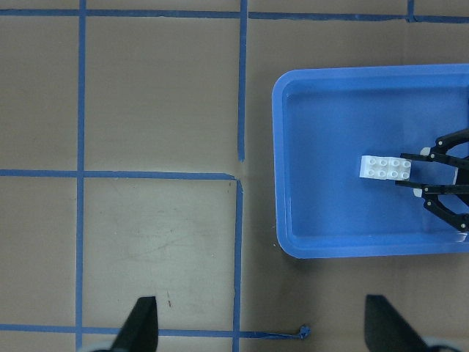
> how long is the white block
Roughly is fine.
7 cm
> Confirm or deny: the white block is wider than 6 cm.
No
